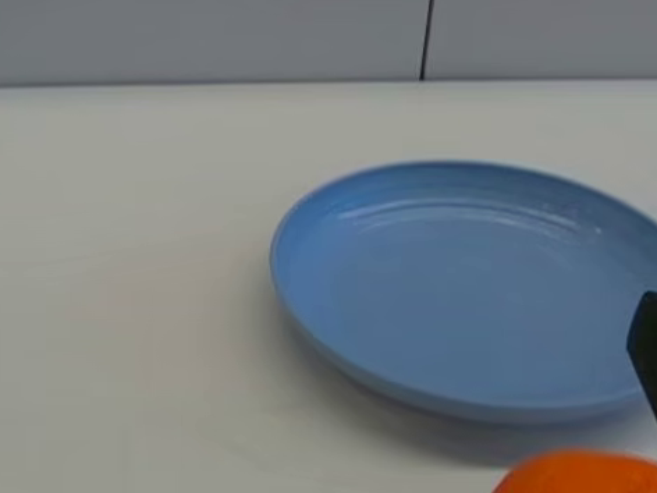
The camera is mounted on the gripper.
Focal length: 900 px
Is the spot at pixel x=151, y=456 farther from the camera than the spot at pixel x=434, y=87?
no
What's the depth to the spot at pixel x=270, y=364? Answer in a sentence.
Judging by eye, the spot at pixel x=270, y=364 is 40.5 centimetres from the camera.
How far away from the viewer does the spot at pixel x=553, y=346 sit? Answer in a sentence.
Seen from the camera, the spot at pixel x=553, y=346 lies at a depth of 41.8 centimetres.
